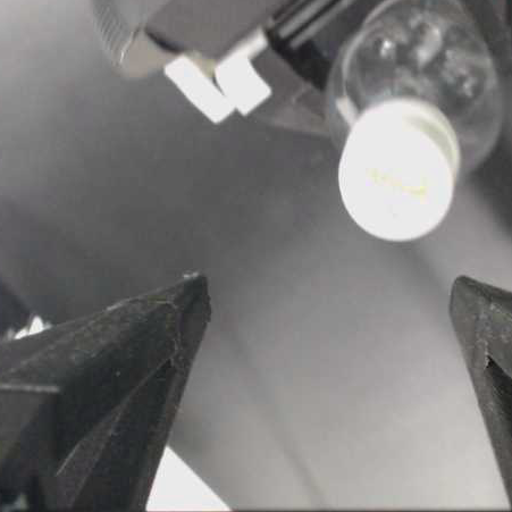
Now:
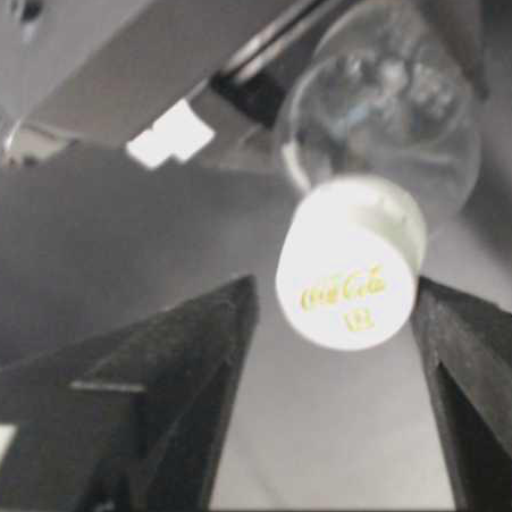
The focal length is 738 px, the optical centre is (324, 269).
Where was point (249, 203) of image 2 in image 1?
[290, 183]
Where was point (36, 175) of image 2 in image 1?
[101, 154]
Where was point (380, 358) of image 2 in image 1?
[405, 333]
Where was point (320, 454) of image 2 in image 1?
[347, 428]
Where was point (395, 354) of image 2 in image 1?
[419, 330]
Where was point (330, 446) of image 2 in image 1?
[356, 420]
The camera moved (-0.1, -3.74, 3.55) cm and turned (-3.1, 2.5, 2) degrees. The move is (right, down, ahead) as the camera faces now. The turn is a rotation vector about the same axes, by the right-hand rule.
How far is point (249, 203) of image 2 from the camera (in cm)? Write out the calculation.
Same point in image 1: (290, 183)
Lens distortion: small
Without the rotation = (290, 183) rotated by (3.1, -2.5, -2) degrees = (254, 144)
Disparity in y = 144 - 203 = -59 px
Pixels from centre = 144 - 269 = -125 px
Depth = (focal length * move down - pixels from centre * move ahead) / disparity = (738 * (-3.74) - (-125) * 3.55) / (-59) = (-2760.12 - (-443.75)) / (-59) = -2316.37 / (-59) = 39.3 cm
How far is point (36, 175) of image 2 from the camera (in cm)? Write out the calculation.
Same point in image 1: (101, 154)
Lens distortion: small
Without the rotation = (101, 154) rotated by (3.1, -2.5, -2) degrees = (58, 119)
Disparity in y = 119 - 175 = -56 px
Pixels from centre = 119 - 269 = -150 px
Depth = (focal length * move down - pixels from centre * move ahead) / disparity = (738 * (-3.74) - (-150) * 3.55) / (-56) = (-2760.12 - (-532.5)) / (-56) = -2227.62 / (-56) = 39.8 cm
